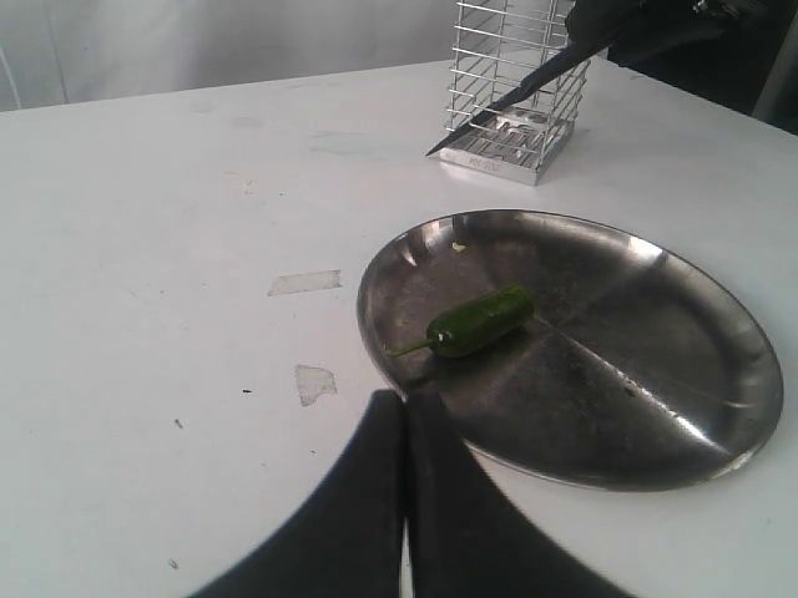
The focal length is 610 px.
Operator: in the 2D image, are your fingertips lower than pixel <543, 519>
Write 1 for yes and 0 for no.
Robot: 0.
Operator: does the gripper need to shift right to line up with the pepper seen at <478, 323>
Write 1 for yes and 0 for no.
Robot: 1
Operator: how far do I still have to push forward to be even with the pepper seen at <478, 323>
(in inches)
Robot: 8.8in.
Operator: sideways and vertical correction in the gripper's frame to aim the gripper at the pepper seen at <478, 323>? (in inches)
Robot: Right: 1.8in, then down: 3.2in.
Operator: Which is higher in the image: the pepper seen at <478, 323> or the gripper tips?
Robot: The pepper seen at <478, 323>.
